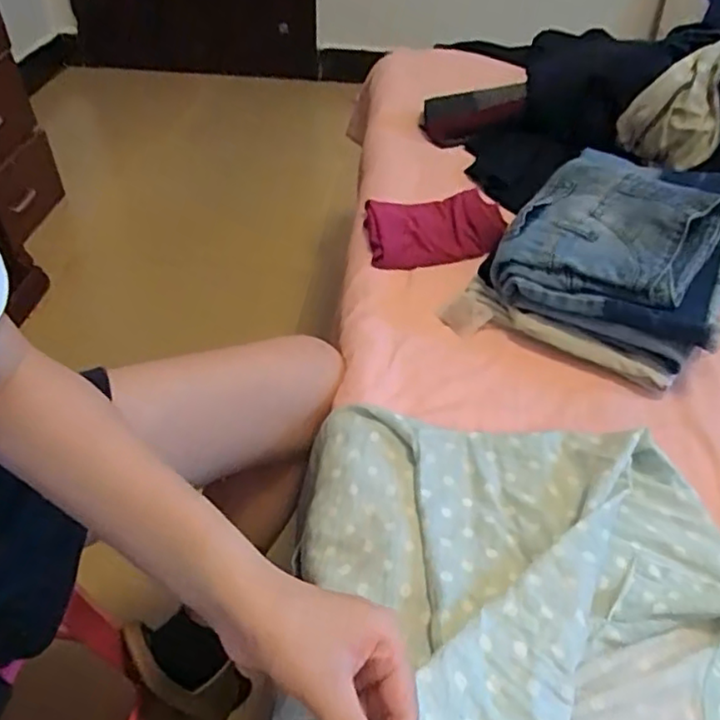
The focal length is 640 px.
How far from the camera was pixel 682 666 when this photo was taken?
0.42 meters

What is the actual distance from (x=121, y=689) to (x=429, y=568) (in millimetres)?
537

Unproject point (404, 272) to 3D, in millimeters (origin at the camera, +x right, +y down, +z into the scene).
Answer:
(51, -102, 735)

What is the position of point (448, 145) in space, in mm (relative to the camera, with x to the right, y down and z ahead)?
(130, -318, 935)

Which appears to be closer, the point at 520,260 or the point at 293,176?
the point at 520,260

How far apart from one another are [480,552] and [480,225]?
1.341 feet

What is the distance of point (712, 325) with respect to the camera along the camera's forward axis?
1.864 ft

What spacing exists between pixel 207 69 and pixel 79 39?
491 millimetres

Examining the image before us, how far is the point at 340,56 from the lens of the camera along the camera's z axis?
2120 mm

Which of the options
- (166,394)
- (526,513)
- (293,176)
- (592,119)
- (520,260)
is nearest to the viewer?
(526,513)

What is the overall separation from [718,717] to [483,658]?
0.491 ft

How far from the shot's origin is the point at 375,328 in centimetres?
65.2

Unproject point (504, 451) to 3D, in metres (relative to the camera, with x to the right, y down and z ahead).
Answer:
(0.119, 0.076, 0.536)

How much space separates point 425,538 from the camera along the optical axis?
0.48 m

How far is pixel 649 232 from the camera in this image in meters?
0.63

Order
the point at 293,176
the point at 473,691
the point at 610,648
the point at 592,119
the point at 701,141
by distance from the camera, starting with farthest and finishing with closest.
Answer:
the point at 293,176 > the point at 592,119 > the point at 701,141 > the point at 610,648 > the point at 473,691

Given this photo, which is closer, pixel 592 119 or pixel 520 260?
pixel 520 260

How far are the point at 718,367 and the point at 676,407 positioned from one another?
0.07 metres

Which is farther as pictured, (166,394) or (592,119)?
(592,119)

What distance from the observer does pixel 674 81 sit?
2.670 ft

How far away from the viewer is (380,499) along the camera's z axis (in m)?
0.52

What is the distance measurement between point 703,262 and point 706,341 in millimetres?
103

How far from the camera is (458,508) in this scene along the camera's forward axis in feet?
1.68
